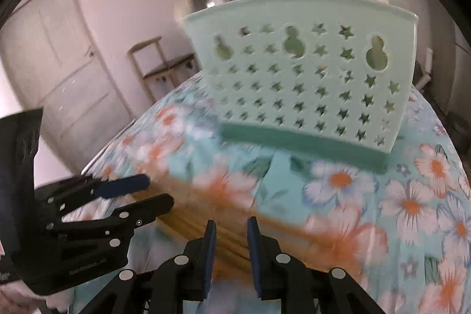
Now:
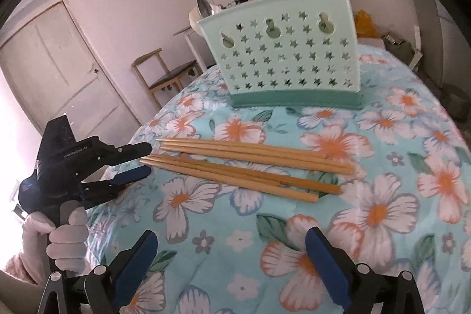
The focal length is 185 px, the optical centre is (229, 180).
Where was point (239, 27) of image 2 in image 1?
[245, 31]
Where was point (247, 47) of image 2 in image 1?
[251, 63]
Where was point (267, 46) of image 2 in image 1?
[280, 67]
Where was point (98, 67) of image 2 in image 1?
[95, 50]
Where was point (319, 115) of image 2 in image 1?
[333, 183]
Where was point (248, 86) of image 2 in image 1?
[243, 116]
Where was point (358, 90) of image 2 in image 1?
[389, 151]
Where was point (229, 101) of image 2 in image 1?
[217, 126]
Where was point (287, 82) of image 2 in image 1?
[299, 122]
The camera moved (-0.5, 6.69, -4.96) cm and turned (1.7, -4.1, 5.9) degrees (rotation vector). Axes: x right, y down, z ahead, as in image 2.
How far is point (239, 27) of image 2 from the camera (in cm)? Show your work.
Match in image 1: (245, 31)
Lens distortion: too large to triangulate
Depth: about 15.6 cm
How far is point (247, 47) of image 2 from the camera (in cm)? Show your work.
Match in image 1: (251, 63)
Lens distortion: too large to triangulate
Depth: about 17.6 cm
